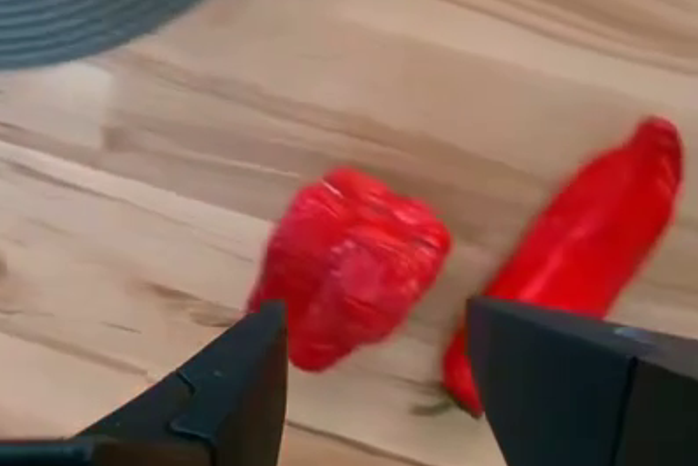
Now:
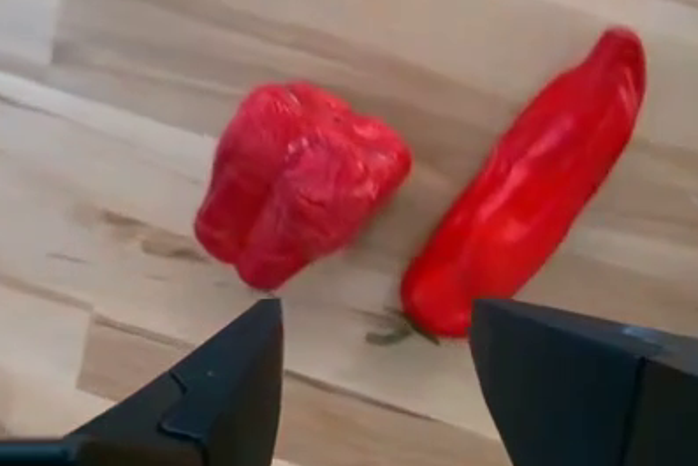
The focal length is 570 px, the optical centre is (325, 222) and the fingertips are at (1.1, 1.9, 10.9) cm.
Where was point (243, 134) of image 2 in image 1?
[293, 235]
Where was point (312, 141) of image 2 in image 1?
[358, 246]
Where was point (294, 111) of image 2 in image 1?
[341, 213]
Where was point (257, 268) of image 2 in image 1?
[306, 353]
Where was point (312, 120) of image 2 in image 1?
[357, 221]
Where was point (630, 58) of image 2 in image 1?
[666, 147]
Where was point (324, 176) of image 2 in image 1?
[370, 279]
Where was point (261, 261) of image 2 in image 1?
[309, 348]
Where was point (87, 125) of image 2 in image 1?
[141, 207]
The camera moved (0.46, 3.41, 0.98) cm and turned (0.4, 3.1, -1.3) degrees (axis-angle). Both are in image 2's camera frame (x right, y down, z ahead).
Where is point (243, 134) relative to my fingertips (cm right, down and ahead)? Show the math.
In image 1: (293, 235)
Lens distortion: small
With the camera's turn undone = (293, 235) rotated by (-0.4, -3.1, 1.3) degrees = (262, 238)
Shift in y = 238 - 134 = 104 px
Pixels from centre = 238 - 222 = 16 px
Depth = (focal length * move down - pixels from centre * move ahead) / shift = (570 * 3.41 - 16 * 0.98) / 104 = (1943.7 - 15.68) / 104 = 1928.02 / 104 = 18.5 cm
Right of the camera = (x - centre x) * depth / focal length = (243 - 325) * 18.5 / 570 = -2.7 cm
Down from the camera = (y - centre y) * depth / focal length = (134 - 222) * 18.5 / 570 = -2.9 cm
Offset = (right, down, depth) - fingertips = (-2.7, -2.9, 18.5) - (1.1, 1.9, 10.9) = (-3.8, -4.8, 7.6) cm
If I closed now, would that point be between the fingertips? no
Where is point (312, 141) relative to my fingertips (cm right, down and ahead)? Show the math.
In image 1: (358, 246)
Lens distortion: small
With the camera's turn undone = (358, 246) rotated by (-0.4, -3.1, 1.3) degrees = (327, 250)
Shift in y = 250 - 141 = 109 px
Pixels from centre = 250 - 222 = 28 px
Depth = (focal length * move down - pixels from centre * move ahead) / shift = (570 * 3.41 - 28 * 0.98) / 109 = (1943.7 - 27.44) / 109 = 1916.26 / 109 = 17.6 cm
Right of the camera = (x - centre x) * depth / focal length = (312 - 325) * 17.6 / 570 = -0.4 cm
Down from the camera = (y - centre y) * depth / focal length = (141 - 222) * 17.6 / 570 = -2.5 cm
Offset = (right, down, depth) - fingertips = (-0.4, -2.5, 17.6) - (1.1, 1.9, 10.9) = (-1.5, -4.4, 6.7) cm
If I closed now, would that point be between the fingertips? no
